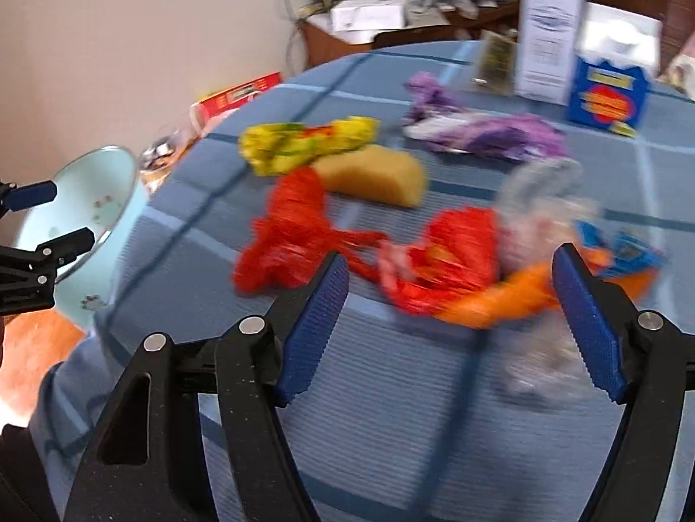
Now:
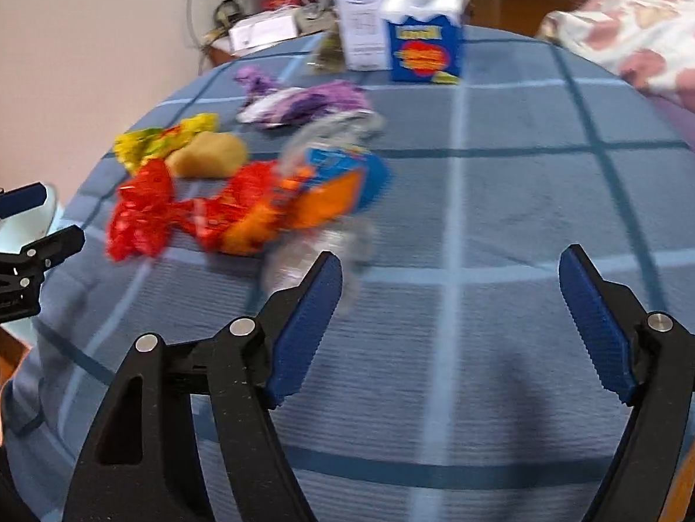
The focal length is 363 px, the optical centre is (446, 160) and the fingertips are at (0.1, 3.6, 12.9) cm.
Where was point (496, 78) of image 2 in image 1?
[668, 139]
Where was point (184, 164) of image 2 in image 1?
[344, 180]
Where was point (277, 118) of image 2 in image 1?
[461, 143]
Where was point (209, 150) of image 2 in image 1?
[384, 171]
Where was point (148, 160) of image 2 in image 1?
[292, 164]
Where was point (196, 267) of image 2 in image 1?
[383, 324]
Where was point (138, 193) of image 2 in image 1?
[294, 214]
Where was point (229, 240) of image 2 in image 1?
[460, 310]
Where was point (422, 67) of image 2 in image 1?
[603, 114]
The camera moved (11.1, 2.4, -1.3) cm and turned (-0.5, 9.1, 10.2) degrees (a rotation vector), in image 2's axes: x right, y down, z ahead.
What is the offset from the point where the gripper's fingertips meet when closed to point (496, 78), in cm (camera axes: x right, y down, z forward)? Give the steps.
Match in image 1: (668, 139)
Lens distortion: too large to triangulate
Estimated depth ≈ 35.3 cm
Right of the camera ≈ 5.0 cm
Down from the camera ≈ -8.1 cm
From the fingertips = (right, down, depth) - fingertips = (5.0, -8.1, 35.3) - (0.1, 3.6, 12.9) = (4.9, -11.7, 22.4) cm
Would the fingertips close on that exact spot? no
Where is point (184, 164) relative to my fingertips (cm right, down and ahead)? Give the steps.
Match in image 1: (344, 180)
Lens distortion: too large to triangulate
Estimated depth ≈ 24.2 cm
Right of the camera ≈ -21.7 cm
Down from the camera ≈ 0.4 cm
From the fingertips = (right, down, depth) - fingertips = (-21.7, 0.4, 24.2) - (0.1, 3.6, 12.9) = (-21.8, -3.2, 11.3) cm
Would the fingertips close on that exact spot? no
